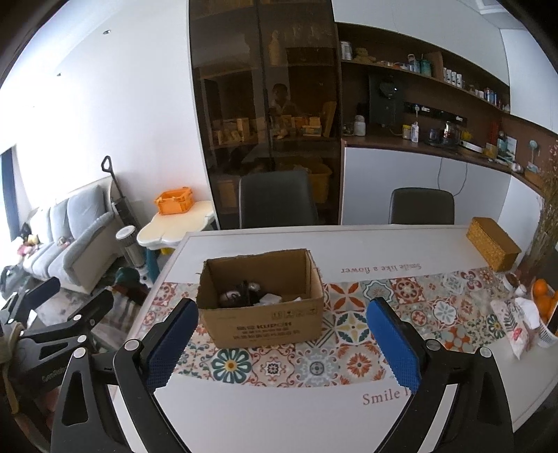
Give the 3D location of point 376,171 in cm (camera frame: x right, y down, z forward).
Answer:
(53.5, -39.2, 110.0)

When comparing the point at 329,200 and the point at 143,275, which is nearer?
the point at 329,200

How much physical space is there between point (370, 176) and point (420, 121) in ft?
2.509

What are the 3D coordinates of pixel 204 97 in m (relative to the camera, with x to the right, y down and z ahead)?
(-0.471, -0.866, 1.030)

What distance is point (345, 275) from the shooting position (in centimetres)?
60.2

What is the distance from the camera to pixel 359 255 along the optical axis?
0.666 meters

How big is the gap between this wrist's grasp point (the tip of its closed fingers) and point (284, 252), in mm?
343

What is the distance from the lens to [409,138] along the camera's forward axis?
1201 mm

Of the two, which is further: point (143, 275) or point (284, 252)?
point (143, 275)

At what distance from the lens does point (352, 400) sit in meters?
0.315

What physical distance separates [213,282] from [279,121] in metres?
1.077

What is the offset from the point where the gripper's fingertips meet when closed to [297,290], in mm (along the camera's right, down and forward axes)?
(38, 93, 411)

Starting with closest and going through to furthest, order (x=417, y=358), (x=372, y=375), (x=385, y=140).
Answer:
(x=417, y=358) < (x=372, y=375) < (x=385, y=140)

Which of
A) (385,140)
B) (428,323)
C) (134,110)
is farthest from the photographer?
(134,110)

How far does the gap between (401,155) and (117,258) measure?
8.485 feet

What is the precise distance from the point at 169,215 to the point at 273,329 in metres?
1.559

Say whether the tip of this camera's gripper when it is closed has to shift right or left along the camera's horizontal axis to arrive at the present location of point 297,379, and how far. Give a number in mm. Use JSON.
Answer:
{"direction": "right", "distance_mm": 30}

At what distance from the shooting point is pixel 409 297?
504mm

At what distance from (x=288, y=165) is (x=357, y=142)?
1.635ft

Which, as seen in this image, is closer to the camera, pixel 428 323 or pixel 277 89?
pixel 428 323

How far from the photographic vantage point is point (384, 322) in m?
0.092

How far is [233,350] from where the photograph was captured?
432mm

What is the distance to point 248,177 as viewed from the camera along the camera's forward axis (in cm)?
106.1

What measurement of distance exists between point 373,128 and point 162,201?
1.698 m

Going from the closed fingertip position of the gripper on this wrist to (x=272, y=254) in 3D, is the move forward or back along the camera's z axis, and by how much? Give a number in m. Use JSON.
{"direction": "forward", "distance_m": 0.344}

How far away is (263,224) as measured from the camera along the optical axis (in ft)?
3.661

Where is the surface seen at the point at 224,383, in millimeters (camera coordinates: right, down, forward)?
(-120, 298, 363)
